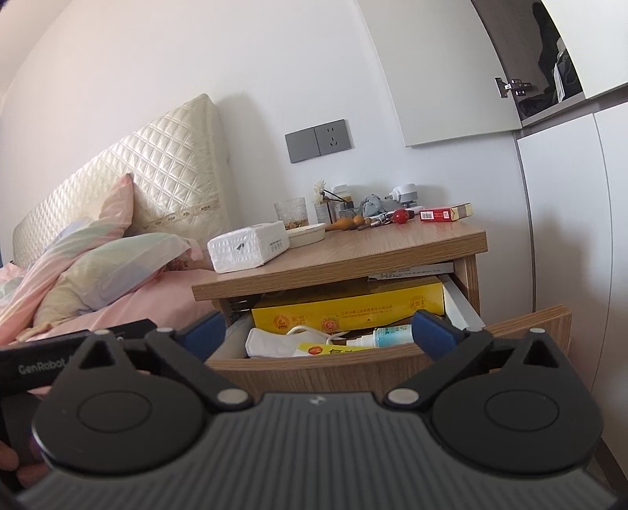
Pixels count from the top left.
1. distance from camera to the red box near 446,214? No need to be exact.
In camera coordinates, the red box near 446,214 has a depth of 0.44 m.
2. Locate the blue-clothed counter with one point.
I can't spot any blue-clothed counter.
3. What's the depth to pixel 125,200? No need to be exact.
By my estimate, pixel 125,200 is 0.73 m from the camera.
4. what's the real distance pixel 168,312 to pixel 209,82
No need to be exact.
In the real scene, pixel 168,312 and pixel 209,82 are separated by 0.73 m, point to point.
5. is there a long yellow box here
Yes
